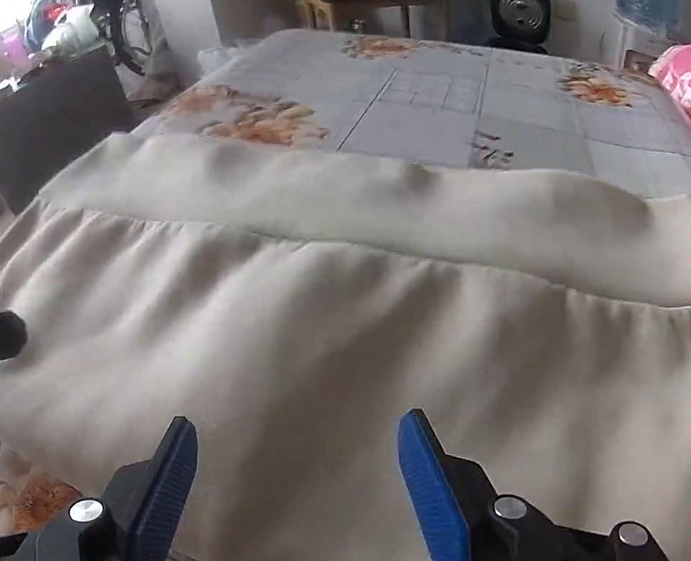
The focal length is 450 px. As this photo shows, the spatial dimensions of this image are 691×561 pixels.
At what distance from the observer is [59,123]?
117.3 centimetres

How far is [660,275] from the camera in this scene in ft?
0.639

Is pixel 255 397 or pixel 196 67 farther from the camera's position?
pixel 196 67

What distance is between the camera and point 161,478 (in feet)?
0.264

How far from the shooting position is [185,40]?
153.6cm

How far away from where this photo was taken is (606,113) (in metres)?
0.372

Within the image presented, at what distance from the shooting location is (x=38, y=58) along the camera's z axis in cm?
108.5

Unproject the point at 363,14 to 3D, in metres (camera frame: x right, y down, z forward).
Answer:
(0.109, -1.152, 1.679)

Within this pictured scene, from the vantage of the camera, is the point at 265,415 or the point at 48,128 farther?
the point at 48,128

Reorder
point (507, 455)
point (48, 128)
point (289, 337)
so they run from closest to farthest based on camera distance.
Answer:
1. point (507, 455)
2. point (289, 337)
3. point (48, 128)

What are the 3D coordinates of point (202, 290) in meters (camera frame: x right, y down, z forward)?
(-0.064, 0.004, 0.191)

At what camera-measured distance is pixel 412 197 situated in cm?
22.6

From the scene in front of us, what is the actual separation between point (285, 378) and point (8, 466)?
162 millimetres

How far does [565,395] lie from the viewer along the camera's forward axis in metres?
0.159

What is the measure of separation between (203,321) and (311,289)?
48 mm

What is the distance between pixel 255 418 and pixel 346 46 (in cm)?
52.2

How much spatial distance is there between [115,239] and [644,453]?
280 millimetres

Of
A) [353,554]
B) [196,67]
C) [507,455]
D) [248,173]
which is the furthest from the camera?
[196,67]

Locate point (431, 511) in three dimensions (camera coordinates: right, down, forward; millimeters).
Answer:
(20, 49, 86)

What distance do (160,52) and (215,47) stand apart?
0.285 meters

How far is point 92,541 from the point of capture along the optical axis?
0.058 metres

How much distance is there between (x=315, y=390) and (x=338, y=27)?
125.7 cm

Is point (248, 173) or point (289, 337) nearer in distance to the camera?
point (289, 337)
